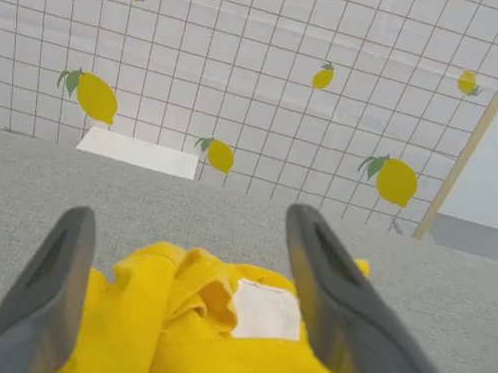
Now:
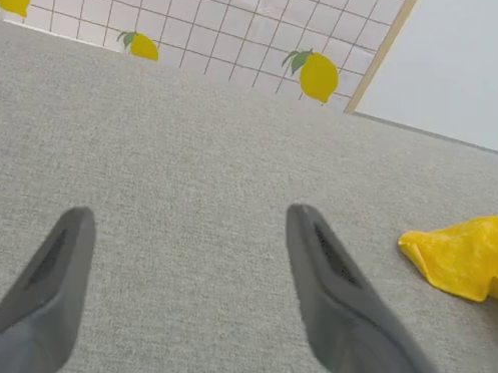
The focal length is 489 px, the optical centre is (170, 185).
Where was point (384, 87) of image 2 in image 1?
[467, 194]
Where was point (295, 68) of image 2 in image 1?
[371, 173]
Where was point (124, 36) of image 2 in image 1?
[202, 142]
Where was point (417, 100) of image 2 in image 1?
out of view
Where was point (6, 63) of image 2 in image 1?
[113, 210]
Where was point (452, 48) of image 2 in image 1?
out of view
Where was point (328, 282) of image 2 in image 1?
on the gripper
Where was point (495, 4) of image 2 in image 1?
out of view
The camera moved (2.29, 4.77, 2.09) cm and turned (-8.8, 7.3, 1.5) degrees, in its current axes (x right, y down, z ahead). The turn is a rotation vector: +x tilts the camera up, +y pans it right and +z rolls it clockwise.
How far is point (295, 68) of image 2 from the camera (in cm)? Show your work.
Match in image 1: (371, 173)
Lens distortion: small
Corrected for the turn = (371, 173) rotated by (8.8, -7.3, -1.5) degrees = (303, 95)
Shift in y = 95 - 68 = 27 px
Pixels from centre = 95 - 185 = -90 px
Depth = (focal length * move down - pixels from centre * move ahead) / shift = (489 * 4.77 - (-90) * 2.09) / 27 = (2332.53 - (-188.1)) / 27 = 2520.63 / 27 = 93.4 cm
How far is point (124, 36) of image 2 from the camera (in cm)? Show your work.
Match in image 1: (202, 142)
Lens distortion: small
Corrected for the turn = (202, 142) rotated by (8.8, -7.3, -1.5) degrees = (137, 65)
Shift in y = 65 - 36 = 29 px
Pixels from centre = 65 - 185 = -120 px
Depth = (focal length * move down - pixels from centre * move ahead) / shift = (489 * 4.77 - (-120) * 2.09) / 29 = (2332.53 - (-250.8)) / 29 = 2583.33 / 29 = 89.1 cm
